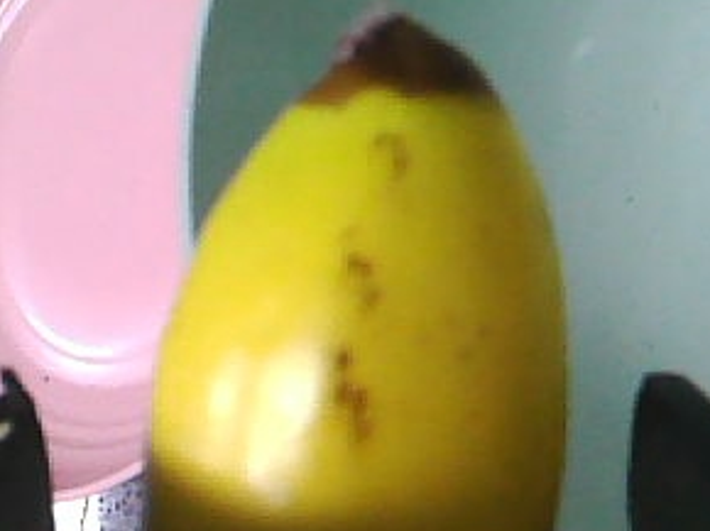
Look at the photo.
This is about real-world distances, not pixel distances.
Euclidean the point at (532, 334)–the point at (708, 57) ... 16.6 centimetres
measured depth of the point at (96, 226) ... 36.7 centimetres
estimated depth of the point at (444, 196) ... 9.8 centimetres
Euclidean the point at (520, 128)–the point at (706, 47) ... 4.2 centimetres
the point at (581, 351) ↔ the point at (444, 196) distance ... 16.3 centimetres
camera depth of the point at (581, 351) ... 25.4 centimetres
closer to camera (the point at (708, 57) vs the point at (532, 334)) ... the point at (532, 334)
